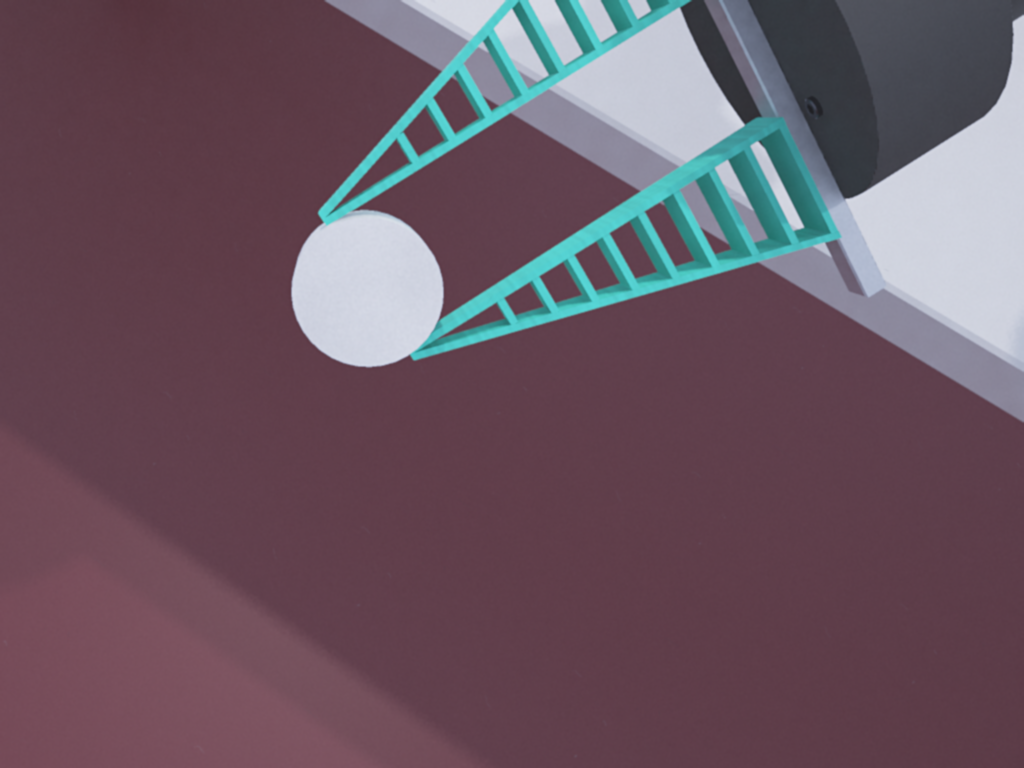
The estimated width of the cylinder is 3.3 cm.
